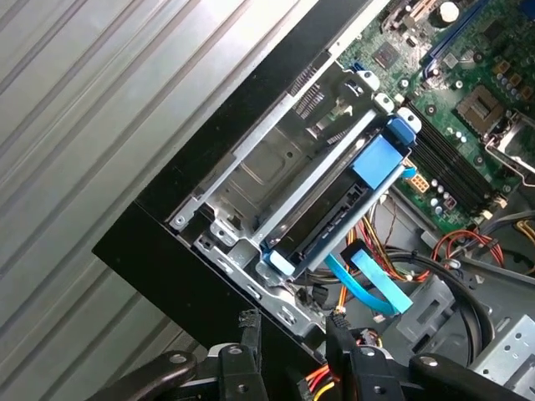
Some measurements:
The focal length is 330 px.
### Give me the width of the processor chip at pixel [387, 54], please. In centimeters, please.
2.2

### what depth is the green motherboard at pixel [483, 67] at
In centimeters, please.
34.1

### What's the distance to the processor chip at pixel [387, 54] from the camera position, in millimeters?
332

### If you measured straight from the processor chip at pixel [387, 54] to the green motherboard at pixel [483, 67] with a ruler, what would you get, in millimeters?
104

